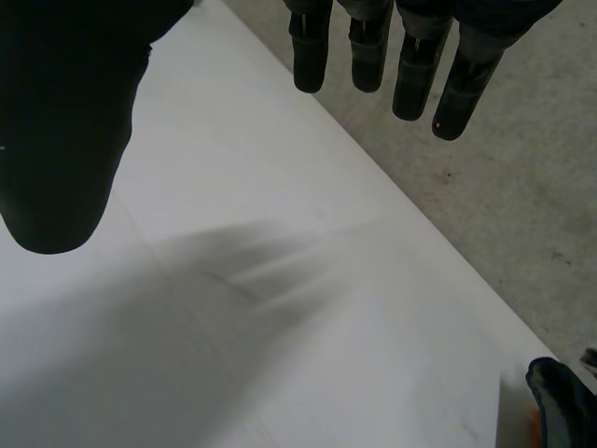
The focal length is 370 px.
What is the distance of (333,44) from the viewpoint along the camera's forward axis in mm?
711

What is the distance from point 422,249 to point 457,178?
19.2cm

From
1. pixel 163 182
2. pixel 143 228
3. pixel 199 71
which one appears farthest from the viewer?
pixel 199 71

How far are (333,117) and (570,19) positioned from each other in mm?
387

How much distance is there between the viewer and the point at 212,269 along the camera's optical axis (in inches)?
8.82

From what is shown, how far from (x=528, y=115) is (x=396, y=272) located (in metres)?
0.367

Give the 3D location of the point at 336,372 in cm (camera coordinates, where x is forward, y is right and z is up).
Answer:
(22.9, 2.6, -9.5)

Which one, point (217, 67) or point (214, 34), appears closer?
point (217, 67)

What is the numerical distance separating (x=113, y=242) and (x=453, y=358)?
307 millimetres

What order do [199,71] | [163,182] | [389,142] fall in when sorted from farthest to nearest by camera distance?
[389,142]
[199,71]
[163,182]

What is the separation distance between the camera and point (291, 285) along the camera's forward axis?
0.862ft

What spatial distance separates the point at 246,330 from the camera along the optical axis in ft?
0.682

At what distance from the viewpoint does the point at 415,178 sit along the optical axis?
2.164 feet

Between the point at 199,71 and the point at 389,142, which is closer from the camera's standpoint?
the point at 199,71

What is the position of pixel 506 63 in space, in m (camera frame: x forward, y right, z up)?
(0.564, 0.327, 0.243)

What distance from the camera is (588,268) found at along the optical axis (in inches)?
21.22

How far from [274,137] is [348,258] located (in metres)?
0.179

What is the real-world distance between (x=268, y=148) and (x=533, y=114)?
42.8 cm

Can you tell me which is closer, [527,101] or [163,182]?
[163,182]

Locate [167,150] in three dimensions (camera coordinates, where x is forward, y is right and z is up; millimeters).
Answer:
(280, -97, 54)

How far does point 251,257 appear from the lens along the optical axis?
0.255 metres

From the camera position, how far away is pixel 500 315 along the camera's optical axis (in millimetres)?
533

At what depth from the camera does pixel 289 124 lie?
1.665ft
